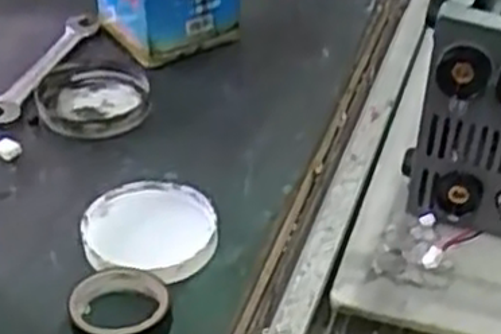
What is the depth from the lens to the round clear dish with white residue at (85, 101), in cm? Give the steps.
Opposite edges: (34, 101), (150, 103)
True size across the view: about 9.0 cm
Size in the image = sqrt((150 - 34)^2 + (103 - 101)^2) = 116 px
Focal length: about 910 px
Depth = focal length * true size / size in the image = 910 * 9.0 / 116 = 70.6 cm
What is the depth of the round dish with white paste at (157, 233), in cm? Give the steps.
Opposite edges: (79, 233), (218, 233)
True size across the view: about 9.2 cm
Size in the image = 218 - 79 = 139 px
Depth = focal length * true size / size in the image = 910 * 9.2 / 139 = 60.2 cm
